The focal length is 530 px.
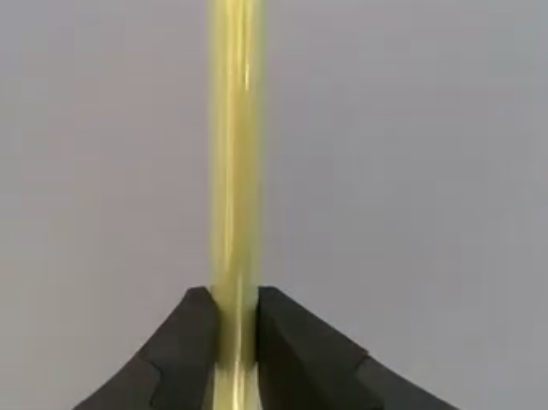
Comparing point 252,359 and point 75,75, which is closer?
point 252,359

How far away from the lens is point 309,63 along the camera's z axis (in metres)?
0.146

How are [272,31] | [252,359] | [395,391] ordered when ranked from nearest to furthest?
[395,391], [252,359], [272,31]

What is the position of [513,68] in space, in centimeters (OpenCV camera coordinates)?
(6.0, -3.5, 14.6)

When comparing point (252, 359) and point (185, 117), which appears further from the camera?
point (185, 117)

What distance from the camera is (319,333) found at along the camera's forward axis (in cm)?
8.4

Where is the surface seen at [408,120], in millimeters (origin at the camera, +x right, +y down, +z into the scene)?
(35, -22, 147)

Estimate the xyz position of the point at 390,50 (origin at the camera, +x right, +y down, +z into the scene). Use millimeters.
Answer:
(30, -40, 145)

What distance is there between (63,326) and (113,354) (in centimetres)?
1.8

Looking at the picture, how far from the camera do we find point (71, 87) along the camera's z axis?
0.147m

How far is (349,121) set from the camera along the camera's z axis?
0.484 ft

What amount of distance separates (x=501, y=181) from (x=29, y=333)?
5.73 inches

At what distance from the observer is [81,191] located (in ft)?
0.495

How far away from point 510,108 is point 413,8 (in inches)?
1.41

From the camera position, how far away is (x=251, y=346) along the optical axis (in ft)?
0.316

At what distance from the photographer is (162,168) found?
150 millimetres

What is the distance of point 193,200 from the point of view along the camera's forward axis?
151 millimetres

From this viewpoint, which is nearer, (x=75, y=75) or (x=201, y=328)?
(x=201, y=328)

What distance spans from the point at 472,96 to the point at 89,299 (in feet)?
0.402

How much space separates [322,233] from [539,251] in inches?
2.21

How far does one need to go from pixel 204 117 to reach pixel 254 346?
74 mm

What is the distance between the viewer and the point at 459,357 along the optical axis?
156 mm

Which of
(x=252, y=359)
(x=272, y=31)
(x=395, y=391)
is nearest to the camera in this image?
(x=395, y=391)
